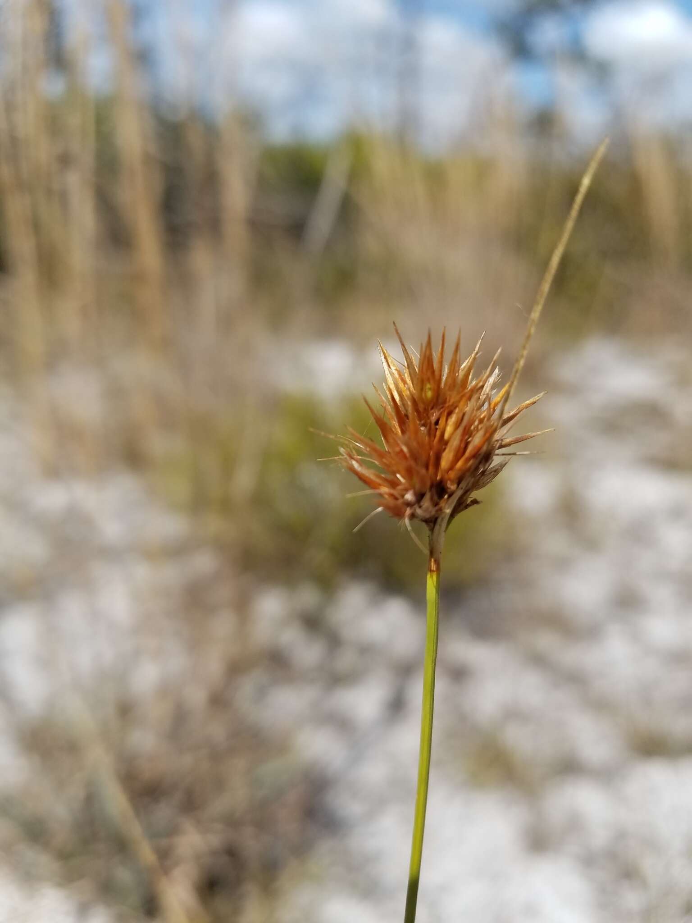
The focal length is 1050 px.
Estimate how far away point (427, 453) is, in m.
0.085
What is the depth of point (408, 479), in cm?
8.6
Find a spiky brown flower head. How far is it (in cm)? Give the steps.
Position in the image: (434, 433)
Endpoints: (391, 514), (480, 340)
Size in the image = √((480 − 391)² + (514 − 340)²) = 195 px
Actual size ≈ 1.6 cm
Distance = focal length × actual size ÷ size in the image = 1050 × 1.6 ÷ 195 = 8.6 cm
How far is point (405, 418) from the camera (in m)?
0.087
